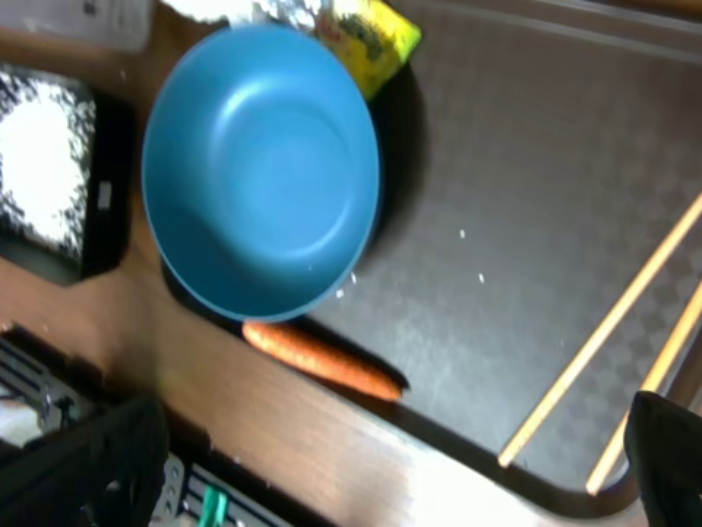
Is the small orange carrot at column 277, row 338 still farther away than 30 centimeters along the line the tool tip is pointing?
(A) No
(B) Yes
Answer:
(A) No
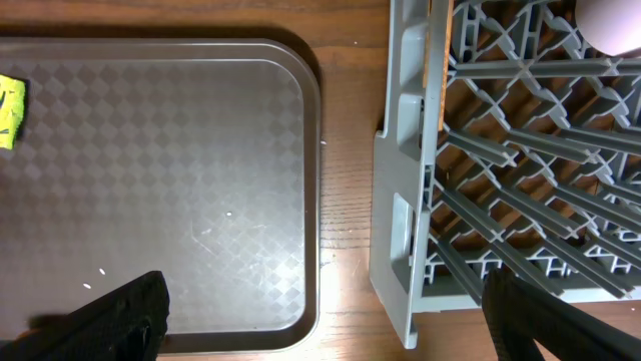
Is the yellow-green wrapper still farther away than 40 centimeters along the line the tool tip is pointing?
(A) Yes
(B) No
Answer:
(B) No
